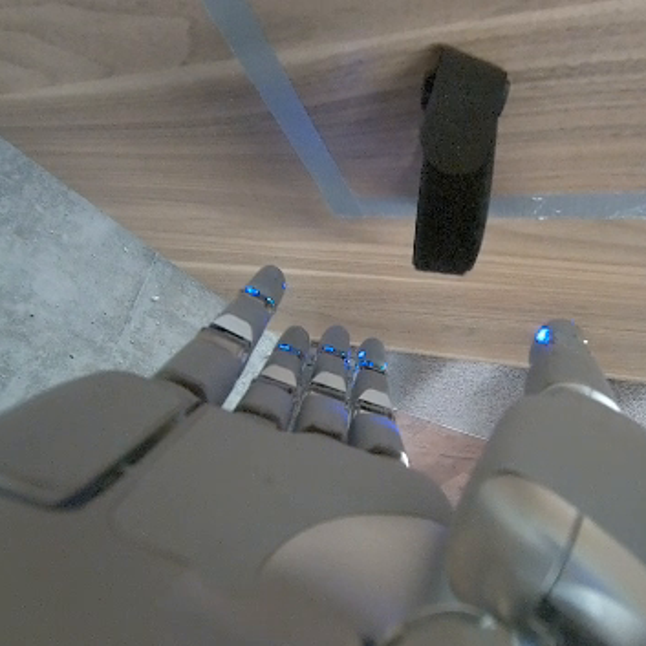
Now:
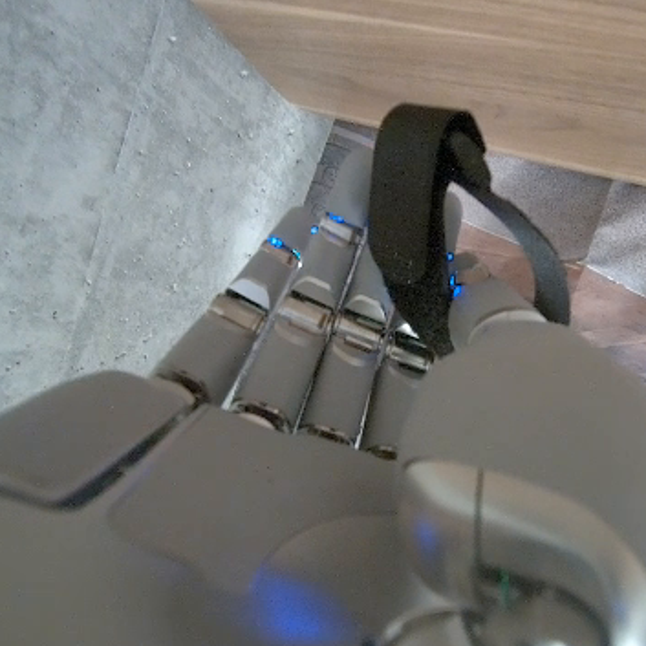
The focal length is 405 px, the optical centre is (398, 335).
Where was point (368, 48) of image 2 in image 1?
[342, 292]
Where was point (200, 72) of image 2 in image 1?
[180, 321]
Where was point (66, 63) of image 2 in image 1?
[41, 339]
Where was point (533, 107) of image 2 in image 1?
[502, 327]
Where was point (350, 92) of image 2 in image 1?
[325, 321]
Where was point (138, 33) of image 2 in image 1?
[121, 300]
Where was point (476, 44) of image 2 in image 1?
[443, 288]
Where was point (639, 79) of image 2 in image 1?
[599, 307]
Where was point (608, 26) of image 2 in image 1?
[563, 273]
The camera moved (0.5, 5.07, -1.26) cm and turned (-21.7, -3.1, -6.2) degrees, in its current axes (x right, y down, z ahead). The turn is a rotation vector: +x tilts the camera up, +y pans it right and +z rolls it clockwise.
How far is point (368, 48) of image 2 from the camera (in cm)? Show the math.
Same point in image 1: (342, 292)
Lens distortion: small, but non-square pixels can throw off triangulation
Estimated depth ≈ 34.4 cm
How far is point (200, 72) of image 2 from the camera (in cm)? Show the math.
Same point in image 1: (180, 321)
Lens distortion: small, but non-square pixels can throw off triangulation
Estimated depth ≈ 41.0 cm
